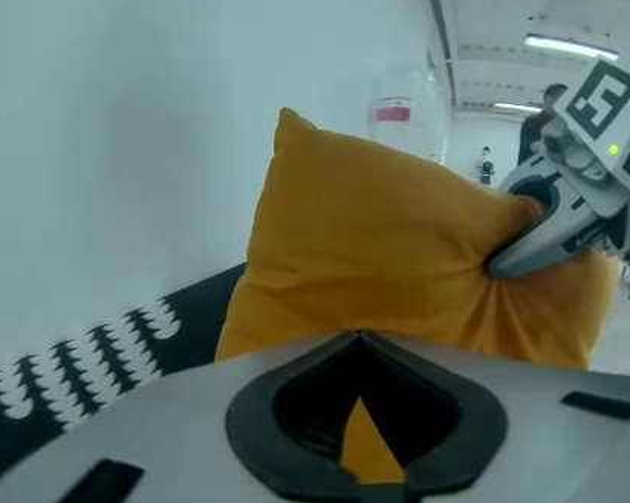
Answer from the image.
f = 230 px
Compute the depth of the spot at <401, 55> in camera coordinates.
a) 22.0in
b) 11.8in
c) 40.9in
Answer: c
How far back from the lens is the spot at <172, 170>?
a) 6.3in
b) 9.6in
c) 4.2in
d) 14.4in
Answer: d
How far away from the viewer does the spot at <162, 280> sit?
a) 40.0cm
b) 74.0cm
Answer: a
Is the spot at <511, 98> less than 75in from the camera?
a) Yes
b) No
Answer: b
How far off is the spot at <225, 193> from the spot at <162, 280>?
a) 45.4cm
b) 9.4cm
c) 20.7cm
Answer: c
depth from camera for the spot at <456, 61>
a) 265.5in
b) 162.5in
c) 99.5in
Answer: c
